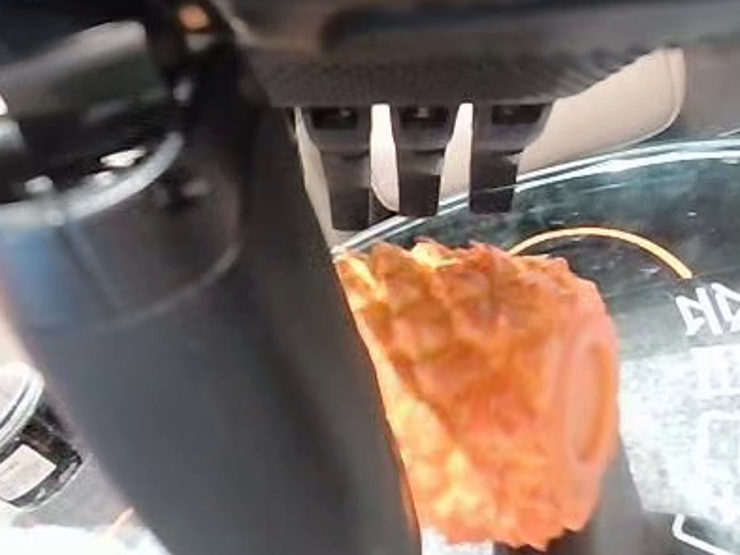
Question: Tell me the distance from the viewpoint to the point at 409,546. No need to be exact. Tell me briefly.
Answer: Close to 9cm.

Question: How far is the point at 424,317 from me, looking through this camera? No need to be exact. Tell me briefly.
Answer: Roughly 13cm.

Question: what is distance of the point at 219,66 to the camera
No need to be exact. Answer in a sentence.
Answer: The point at 219,66 sits about 6cm away.

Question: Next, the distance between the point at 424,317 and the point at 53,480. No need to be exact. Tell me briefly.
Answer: Just about 29cm.

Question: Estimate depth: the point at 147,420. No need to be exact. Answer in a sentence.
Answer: The depth is 6cm.

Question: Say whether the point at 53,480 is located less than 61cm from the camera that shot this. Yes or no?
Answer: Yes.

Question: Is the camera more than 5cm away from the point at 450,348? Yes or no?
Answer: Yes.

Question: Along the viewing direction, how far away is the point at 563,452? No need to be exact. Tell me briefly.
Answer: Somewhere near 13cm.

